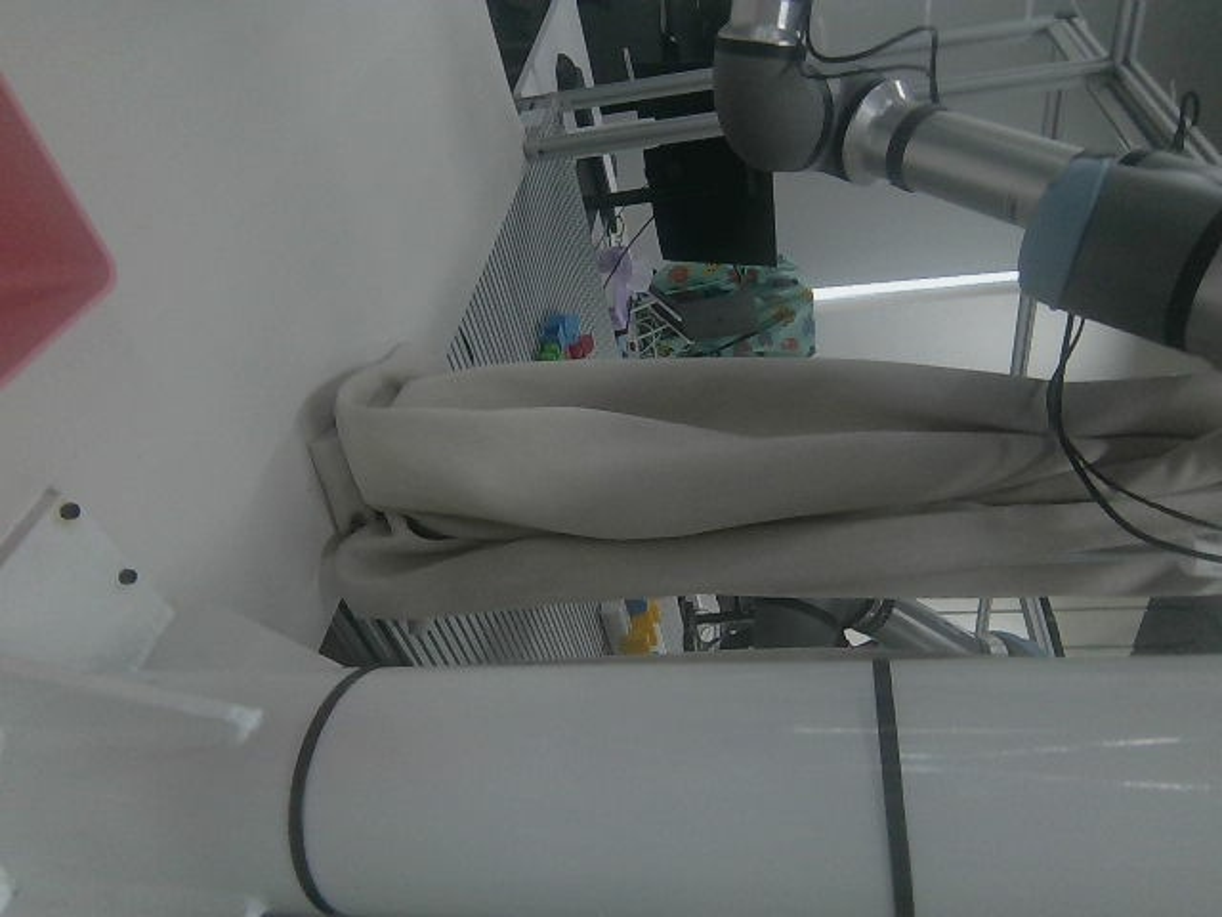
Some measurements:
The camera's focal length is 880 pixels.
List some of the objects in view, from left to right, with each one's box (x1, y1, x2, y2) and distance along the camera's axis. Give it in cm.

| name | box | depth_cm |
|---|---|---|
| red plastic object | [0, 78, 115, 386] | 42.7 |
| gray cloth | [330, 355, 1222, 617] | 73.8 |

